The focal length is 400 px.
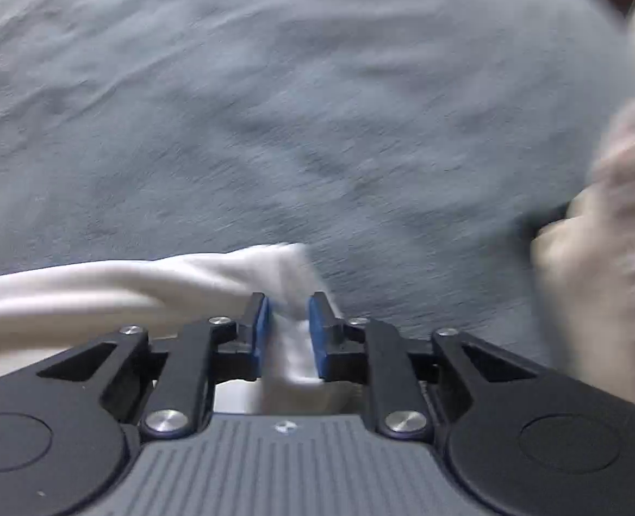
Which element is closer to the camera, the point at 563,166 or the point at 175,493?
the point at 175,493

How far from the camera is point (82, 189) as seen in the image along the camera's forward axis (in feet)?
0.763

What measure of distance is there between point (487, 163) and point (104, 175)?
0.861 ft

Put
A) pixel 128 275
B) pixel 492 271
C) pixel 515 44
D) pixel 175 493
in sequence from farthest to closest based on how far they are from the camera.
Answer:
1. pixel 515 44
2. pixel 492 271
3. pixel 128 275
4. pixel 175 493

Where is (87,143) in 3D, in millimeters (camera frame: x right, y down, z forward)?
(-167, -81, 254)

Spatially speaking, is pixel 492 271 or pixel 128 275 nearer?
pixel 128 275

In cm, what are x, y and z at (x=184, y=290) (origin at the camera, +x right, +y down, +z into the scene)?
(-5.4, 1.4, 15.9)

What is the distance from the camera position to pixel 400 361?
0.082 metres

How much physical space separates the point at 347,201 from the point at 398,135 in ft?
0.240

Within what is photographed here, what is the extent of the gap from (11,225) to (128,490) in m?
0.250

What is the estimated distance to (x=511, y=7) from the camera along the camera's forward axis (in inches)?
17.12

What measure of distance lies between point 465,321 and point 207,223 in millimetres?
151

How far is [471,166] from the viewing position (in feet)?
0.851

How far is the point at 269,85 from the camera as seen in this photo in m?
0.294

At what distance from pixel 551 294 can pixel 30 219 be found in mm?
324

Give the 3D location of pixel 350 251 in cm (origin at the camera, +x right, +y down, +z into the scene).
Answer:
(1.8, -0.3, 22.0)

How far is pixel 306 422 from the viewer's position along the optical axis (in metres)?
0.063

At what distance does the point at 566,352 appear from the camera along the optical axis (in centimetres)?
18.7

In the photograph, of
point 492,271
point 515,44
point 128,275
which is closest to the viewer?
point 128,275

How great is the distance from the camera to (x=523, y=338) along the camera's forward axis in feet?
0.641

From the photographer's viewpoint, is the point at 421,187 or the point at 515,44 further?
the point at 515,44

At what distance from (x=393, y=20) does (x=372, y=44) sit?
6.6 cm

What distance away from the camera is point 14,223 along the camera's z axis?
0.215 metres
